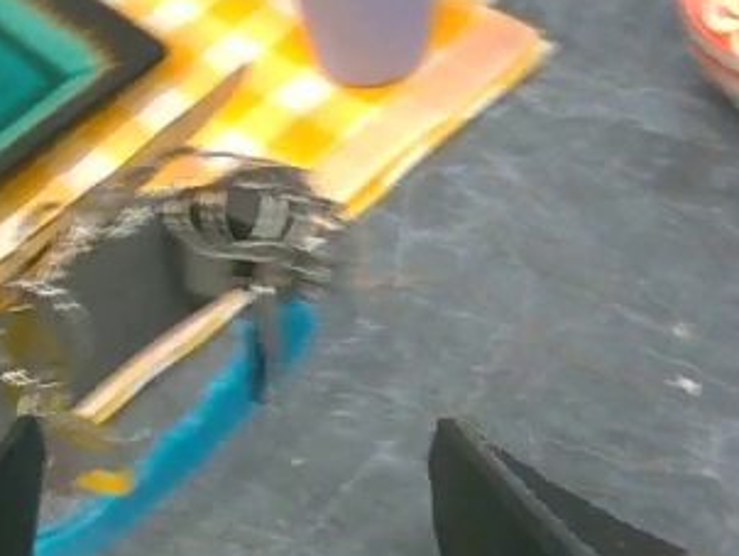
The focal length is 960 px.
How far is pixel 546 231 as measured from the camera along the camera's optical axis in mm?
435

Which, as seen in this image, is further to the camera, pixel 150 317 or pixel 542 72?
pixel 542 72

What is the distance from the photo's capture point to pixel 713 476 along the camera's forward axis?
1.204ft

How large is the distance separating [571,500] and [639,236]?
33.4 centimetres

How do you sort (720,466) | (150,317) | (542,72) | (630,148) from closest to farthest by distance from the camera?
1. (150,317)
2. (720,466)
3. (630,148)
4. (542,72)

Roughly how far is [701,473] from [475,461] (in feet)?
0.880

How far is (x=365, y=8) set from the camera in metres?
0.442

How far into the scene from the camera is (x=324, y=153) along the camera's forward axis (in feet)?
1.523

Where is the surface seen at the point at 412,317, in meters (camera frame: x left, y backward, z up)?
(-0.017, -0.414, -0.017)

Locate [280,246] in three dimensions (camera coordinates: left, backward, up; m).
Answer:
(0.019, -0.204, 0.007)

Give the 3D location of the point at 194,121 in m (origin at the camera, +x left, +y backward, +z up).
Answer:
(0.089, -0.482, 0.079)

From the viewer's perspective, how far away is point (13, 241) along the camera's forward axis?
44.7cm

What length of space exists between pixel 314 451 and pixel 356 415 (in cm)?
2.3

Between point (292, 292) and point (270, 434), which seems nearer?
point (292, 292)

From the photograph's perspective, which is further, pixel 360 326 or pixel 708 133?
pixel 708 133

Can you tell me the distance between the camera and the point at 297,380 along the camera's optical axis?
39.9 cm

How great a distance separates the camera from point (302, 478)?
375 millimetres

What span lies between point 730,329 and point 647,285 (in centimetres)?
3.6

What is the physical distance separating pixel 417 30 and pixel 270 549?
0.840 ft

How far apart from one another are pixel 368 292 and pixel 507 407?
0.260ft

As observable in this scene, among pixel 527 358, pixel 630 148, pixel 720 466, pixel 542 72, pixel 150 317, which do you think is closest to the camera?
pixel 150 317

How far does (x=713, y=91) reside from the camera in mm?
475

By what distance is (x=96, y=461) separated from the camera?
20.1 centimetres
